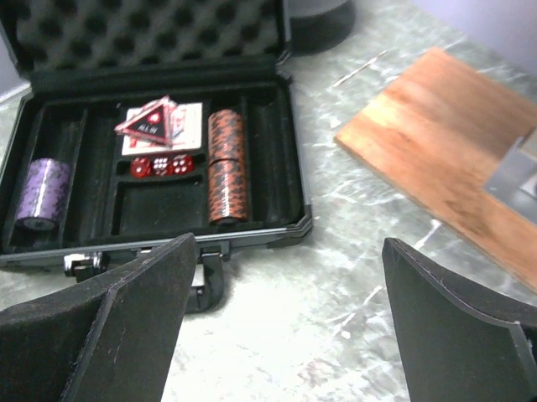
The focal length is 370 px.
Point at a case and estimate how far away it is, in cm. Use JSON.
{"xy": [108, 54], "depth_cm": 43.5}
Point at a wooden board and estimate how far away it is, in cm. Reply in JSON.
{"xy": [432, 134], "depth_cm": 45.1}
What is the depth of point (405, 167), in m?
0.430
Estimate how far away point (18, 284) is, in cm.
37.5
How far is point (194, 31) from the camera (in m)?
0.435
